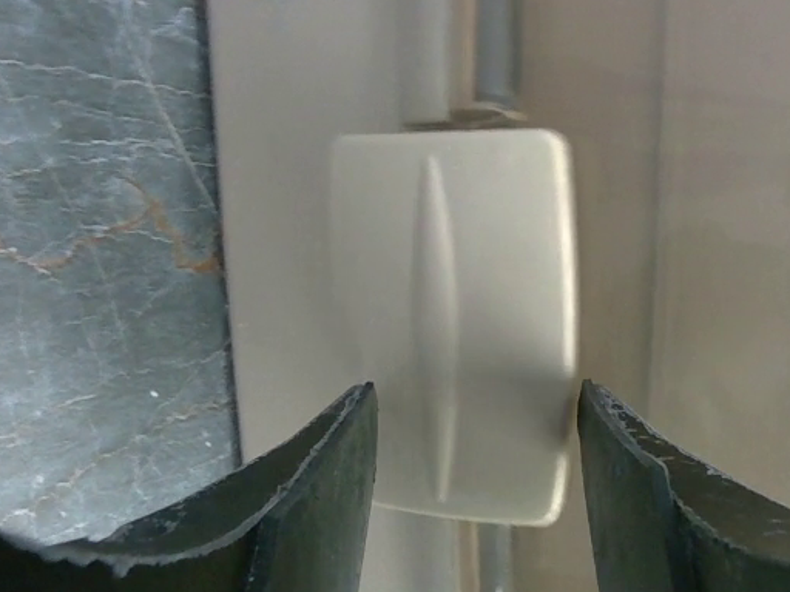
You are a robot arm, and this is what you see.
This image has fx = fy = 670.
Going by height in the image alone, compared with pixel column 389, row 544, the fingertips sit higher.
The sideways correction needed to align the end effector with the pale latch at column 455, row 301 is 5 millimetres to the left.
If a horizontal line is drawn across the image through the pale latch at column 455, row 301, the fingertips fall below it.
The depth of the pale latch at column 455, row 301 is 147 millimetres.
